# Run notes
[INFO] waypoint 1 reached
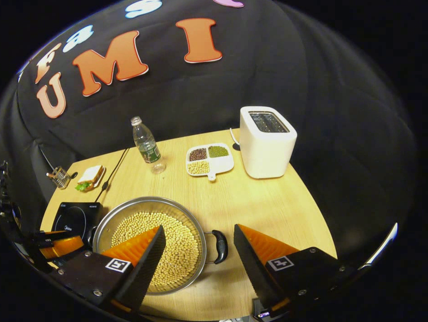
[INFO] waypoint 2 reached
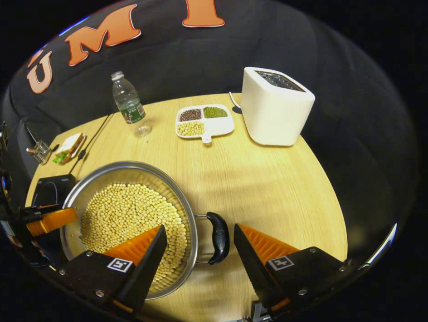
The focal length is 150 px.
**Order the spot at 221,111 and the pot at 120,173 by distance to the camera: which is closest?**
the pot at 120,173

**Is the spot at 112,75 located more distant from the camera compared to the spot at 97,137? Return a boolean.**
false

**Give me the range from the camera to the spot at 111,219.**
8.5 inches

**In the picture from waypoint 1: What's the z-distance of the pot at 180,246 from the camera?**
10.5 inches

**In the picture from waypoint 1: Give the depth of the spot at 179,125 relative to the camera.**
28.8 inches

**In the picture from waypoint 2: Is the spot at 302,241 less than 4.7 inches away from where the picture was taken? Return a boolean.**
false

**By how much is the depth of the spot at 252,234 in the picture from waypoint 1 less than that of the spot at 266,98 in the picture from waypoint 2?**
4.8 inches

